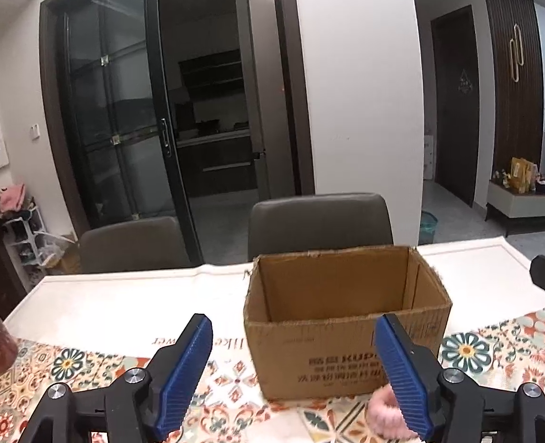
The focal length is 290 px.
### is the white folded cloth @ (x=282, y=442) closer than 50 cm to the camera
(1) No
(2) Yes
2

### Distance from camera: which is greater, point (x=468, y=35) or point (x=406, y=15)?
(1) point (x=406, y=15)
(2) point (x=468, y=35)
2

### Range to point (x=119, y=86)?
(1) 461.8 cm
(2) 251.0 cm
(3) 136.4 cm
(4) 849.7 cm
3

### I want to know how far point (x=454, y=50) is from the camera.
(1) 225.6 cm
(2) 113.2 cm
1

### how far past point (x=335, y=370) is point (x=367, y=195), depth-wise
(1) 10.2 cm
(2) 20.8 cm
(3) 5.0 cm
(4) 42.3 cm
4

### Guess how far point (x=262, y=337) is from the lens.
(1) 15.2 cm
(2) 28.6 cm
2

